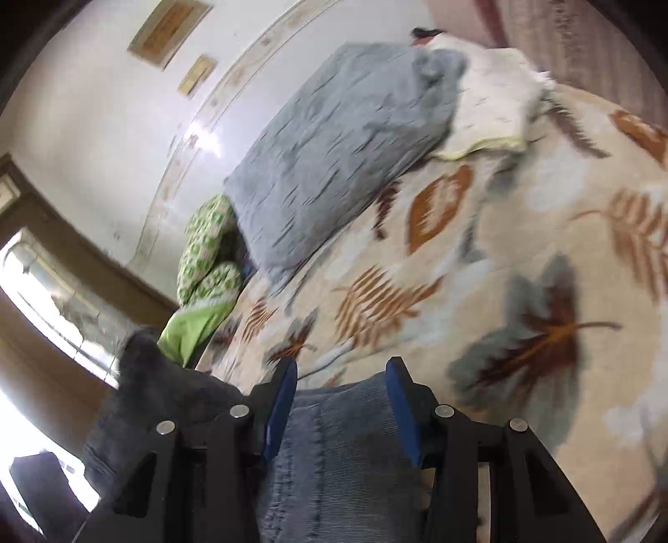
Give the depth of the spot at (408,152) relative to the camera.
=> Approx. 39.6 centimeters
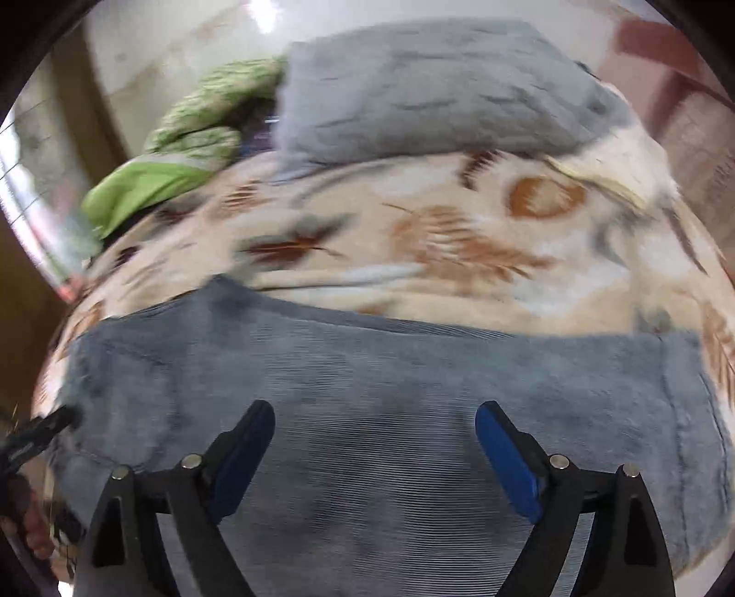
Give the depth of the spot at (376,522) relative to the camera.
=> Approx. 10.9 centimeters
